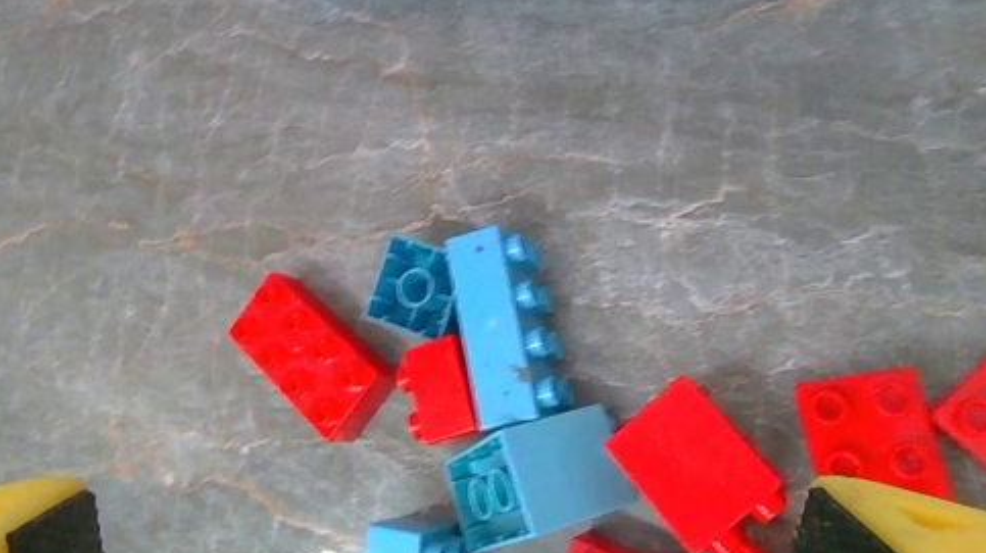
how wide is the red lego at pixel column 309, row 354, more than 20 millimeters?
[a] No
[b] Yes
b
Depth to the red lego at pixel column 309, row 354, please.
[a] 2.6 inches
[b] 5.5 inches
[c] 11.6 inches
c
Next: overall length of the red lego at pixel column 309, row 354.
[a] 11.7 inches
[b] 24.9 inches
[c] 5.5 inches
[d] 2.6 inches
d
